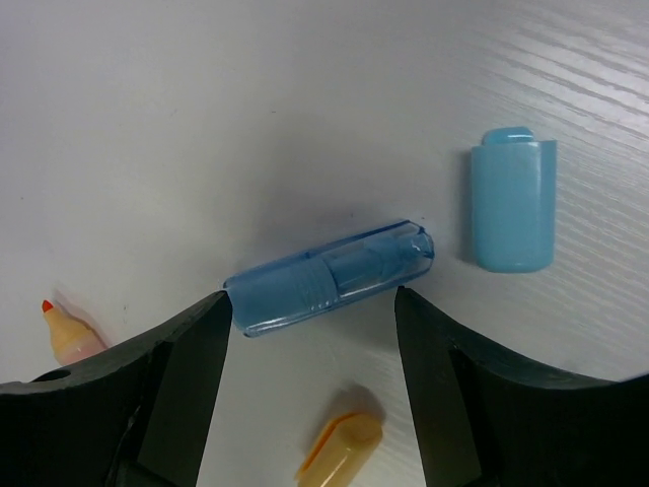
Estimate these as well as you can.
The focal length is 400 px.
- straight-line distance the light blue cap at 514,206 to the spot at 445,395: 59 mm.
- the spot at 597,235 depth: 126 mm.
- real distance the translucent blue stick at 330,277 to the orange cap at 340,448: 67 mm.
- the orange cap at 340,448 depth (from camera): 151 mm.
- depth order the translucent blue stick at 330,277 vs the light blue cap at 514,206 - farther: The translucent blue stick.
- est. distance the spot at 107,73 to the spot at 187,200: 63 mm.
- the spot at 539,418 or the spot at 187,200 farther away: The spot at 187,200.
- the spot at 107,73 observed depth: 166 mm.
